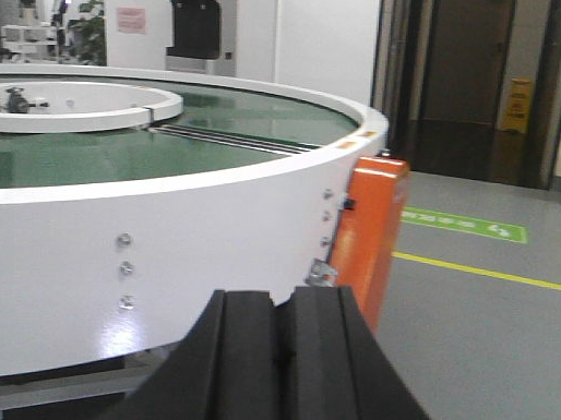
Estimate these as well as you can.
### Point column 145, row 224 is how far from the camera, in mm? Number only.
709

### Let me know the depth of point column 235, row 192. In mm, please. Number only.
765

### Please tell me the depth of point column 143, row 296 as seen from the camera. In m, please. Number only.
0.736

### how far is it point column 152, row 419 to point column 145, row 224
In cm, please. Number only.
64.6

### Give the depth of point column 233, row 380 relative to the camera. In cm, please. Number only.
9.5

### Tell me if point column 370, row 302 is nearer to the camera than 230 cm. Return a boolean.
true

